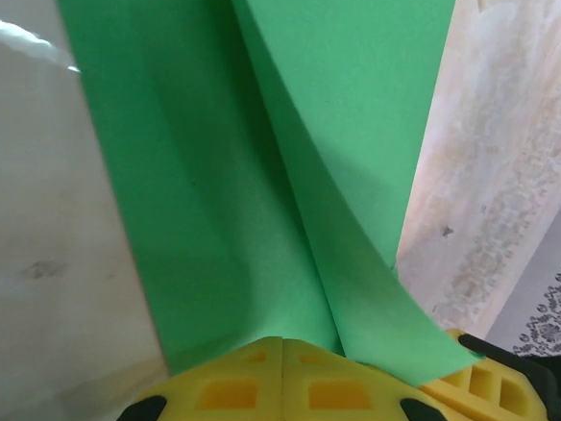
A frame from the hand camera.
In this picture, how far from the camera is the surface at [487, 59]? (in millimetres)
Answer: 136 mm.
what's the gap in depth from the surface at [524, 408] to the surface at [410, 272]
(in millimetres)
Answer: 62 mm.
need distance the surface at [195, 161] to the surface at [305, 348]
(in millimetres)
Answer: 48 mm.
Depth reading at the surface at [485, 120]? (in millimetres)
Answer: 161 mm.
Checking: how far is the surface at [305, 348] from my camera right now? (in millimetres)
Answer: 84 mm.
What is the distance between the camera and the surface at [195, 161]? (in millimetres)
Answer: 63 mm.
